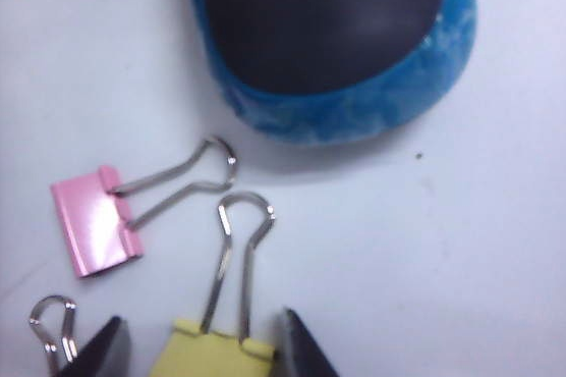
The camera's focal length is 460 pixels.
[request] If this image were projected onto a thin screen and watched from behind the screen, would the blue-black mouse appear to the right or left of the pink clip located at column 94, row 216?
[reply] left
[request] After a horizontal flip of the image, would the pink clip located at column 94, row 216 sit on the left side of the blue-black mouse?
[reply] no
[request] Compared with the yellow clip located at column 197, row 357, does the pink clip located at column 94, row 216 have more room between it and the photo's top edge?
[reply] no
